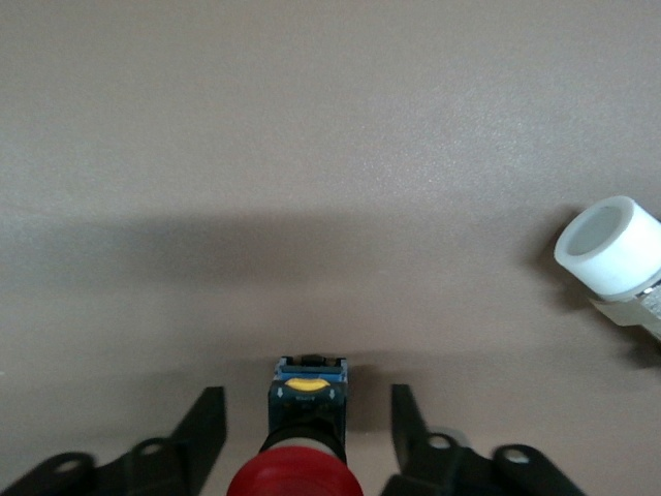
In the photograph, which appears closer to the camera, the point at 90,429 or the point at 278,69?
the point at 278,69

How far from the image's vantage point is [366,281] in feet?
0.578

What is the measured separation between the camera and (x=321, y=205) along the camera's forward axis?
0.564ft

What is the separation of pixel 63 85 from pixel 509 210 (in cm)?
19.6

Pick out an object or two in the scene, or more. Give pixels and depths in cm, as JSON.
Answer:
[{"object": "red button", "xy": [294, 478], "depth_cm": 10.1}]

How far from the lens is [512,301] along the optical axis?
0.580 feet

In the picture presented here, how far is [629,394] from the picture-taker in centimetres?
18.2

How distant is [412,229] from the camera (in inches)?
6.82

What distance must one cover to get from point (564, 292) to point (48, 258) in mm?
229

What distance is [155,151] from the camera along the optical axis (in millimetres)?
169

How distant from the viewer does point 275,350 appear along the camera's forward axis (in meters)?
0.180

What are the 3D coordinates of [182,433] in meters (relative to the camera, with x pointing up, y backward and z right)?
(-0.055, -0.122, -0.046)

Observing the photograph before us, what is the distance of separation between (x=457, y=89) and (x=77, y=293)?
18.7 cm

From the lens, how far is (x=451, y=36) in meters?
0.163

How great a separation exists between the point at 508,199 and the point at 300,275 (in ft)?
0.314

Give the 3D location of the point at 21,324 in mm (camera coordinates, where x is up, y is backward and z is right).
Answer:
(-33, -179, -141)
